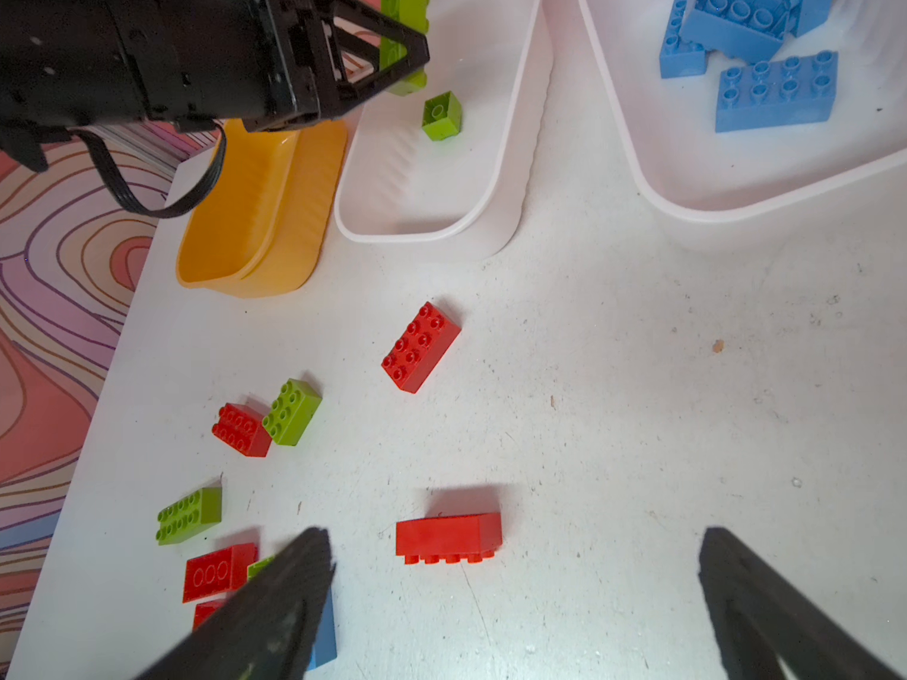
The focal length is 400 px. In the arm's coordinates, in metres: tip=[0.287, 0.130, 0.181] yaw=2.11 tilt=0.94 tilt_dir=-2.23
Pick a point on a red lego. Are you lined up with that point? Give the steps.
Red lego: at (447, 539)
Going straight down, the gripper lands at: (631, 516)
Gap right in the picture ≈ -0.108 m
Gap up in the picture ≈ -0.012 m
Picture right, in the arm's axes = (cos(yaw), sin(yaw)) = (cos(2.11), sin(2.11)) = (-0.513, 0.858)
Picture up, in the arm's axes = (-sin(yaw), cos(yaw)) = (-0.858, -0.513)
Move = gap right * picture right + gap up * picture up = -0.108 * (-0.513, 0.858) + (-0.012) * (-0.858, -0.513) = (0.066, -0.087) m
New position = tip + move = (0.287, 0.130) + (0.066, -0.087) = (0.353, 0.043) m
Distance to move = sqrt(0.066^2 + (-0.087)^2) = 0.109 m
Lined up (within 0.02 m)? 0.109 >= 0.02, so no
